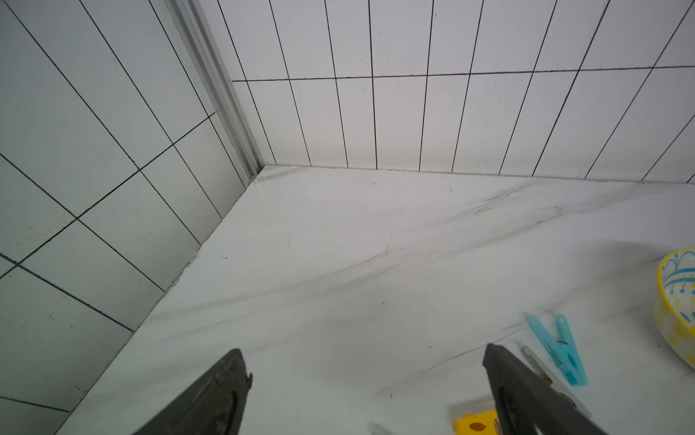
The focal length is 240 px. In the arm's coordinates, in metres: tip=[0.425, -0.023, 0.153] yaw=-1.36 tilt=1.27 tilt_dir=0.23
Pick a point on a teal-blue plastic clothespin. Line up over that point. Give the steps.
Teal-blue plastic clothespin: pixel (561, 348)
Where the gripper would land: (370, 422)
Gap right in the picture ≈ 0.169 m
Gap up in the picture ≈ 0.046 m
Picture right, in the arm's axes = (cos(yaw), sin(yaw)) = (cos(-1.36), sin(-1.36)) = (0.209, -0.978)
Picture up, in the arm's axes = (-sin(yaw), cos(yaw)) = (0.978, 0.209)
Move = gap right × picture right + gap up × picture up = 0.169 × (0.209, -0.978) + 0.046 × (0.978, 0.209) = (0.080, -0.156) m
New position = tip + move = (0.425, -0.023) + (0.080, -0.156) = (0.505, -0.179) m
Distance to move = √(0.080² + (-0.156)²) = 0.175 m
Lined up to begin with (within 0.02 m)? 0.175 ≥ 0.02, so no
